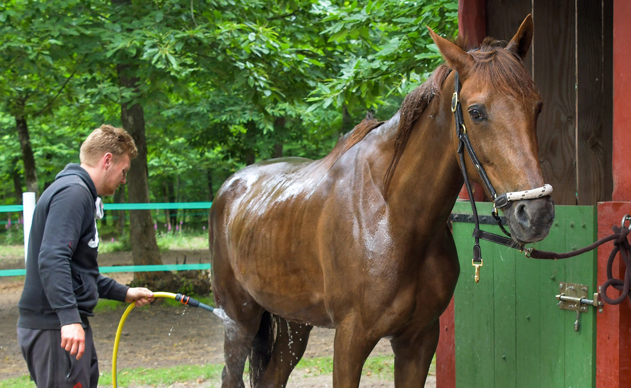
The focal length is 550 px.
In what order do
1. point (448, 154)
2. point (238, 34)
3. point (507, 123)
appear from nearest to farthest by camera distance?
1. point (507, 123)
2. point (448, 154)
3. point (238, 34)

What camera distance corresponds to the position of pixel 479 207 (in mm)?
3443

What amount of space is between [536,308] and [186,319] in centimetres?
572

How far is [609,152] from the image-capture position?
392cm

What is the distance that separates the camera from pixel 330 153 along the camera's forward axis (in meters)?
3.21

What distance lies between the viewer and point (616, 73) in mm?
2521

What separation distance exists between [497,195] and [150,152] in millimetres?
12084

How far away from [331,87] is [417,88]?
362 centimetres

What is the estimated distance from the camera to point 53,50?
616cm

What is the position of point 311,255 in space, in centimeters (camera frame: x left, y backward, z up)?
(2, -286, -32)

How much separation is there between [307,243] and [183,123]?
274 inches

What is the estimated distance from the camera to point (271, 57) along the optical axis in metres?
6.53

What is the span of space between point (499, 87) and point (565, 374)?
5.70ft

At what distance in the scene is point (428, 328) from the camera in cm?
268

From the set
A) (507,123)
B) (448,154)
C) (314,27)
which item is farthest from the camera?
(314,27)

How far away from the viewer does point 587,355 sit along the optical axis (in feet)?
8.94

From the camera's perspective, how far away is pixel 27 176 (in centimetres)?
1036

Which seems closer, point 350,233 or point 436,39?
point 436,39

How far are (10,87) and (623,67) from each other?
7303 mm

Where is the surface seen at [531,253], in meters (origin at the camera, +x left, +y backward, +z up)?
(-0.93, -2.36, -0.26)

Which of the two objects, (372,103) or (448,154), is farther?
(372,103)

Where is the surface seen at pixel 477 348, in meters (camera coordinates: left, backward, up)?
(-1.05, -3.55, -1.01)
